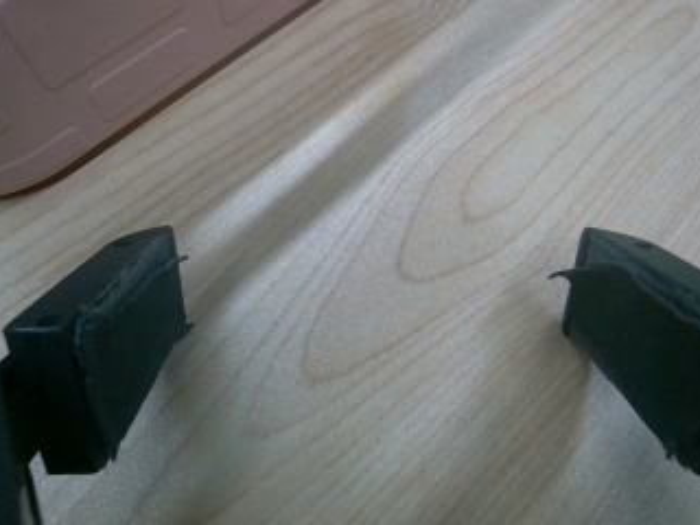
Using depth, how far is the point at (471, 313) from the point at (305, 215)? No need to be exact.
4 centimetres
What's the camera's distance to the point at (329, 160)? No need to be exact.
12 centimetres
Report the depth value at the point at (410, 331). No need to be exact.
10 centimetres
What's the z-distance of the point at (200, 401) from the camera? No need to be exact.
9 centimetres
What's the distance from my viewpoint to the point at (543, 232)? No need to be exact.
11 centimetres
